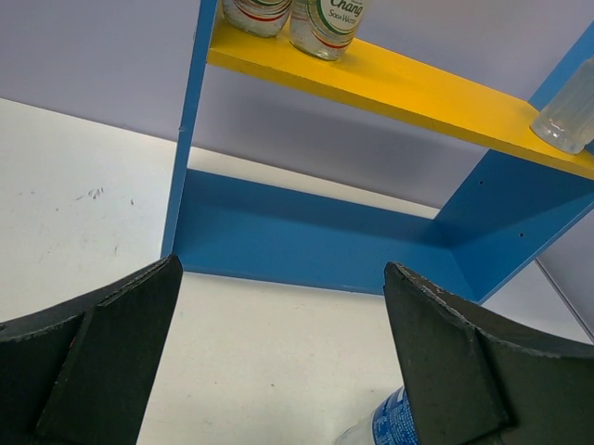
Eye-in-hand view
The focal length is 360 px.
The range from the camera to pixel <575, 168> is 40.8 cm.
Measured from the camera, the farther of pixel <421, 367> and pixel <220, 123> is pixel <220, 123>.
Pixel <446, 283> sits 61.0 cm from the camera.
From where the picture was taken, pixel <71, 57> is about 54.0 cm away.
